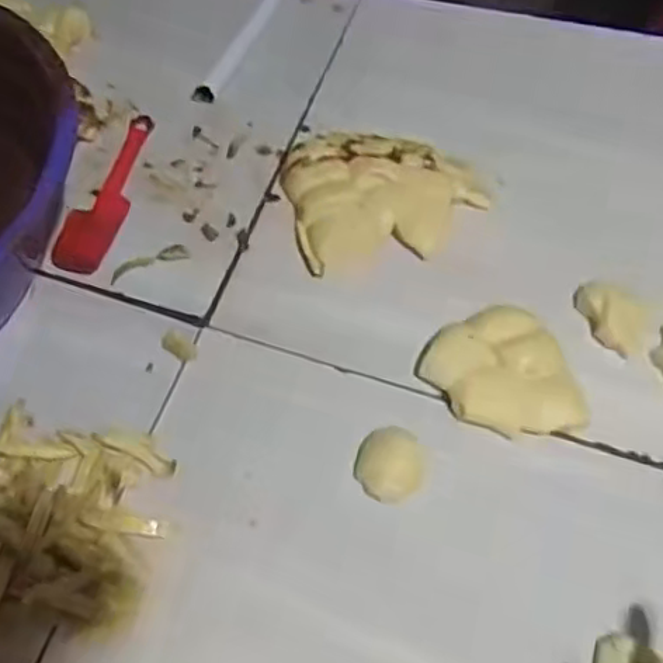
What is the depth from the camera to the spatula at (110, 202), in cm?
75.4
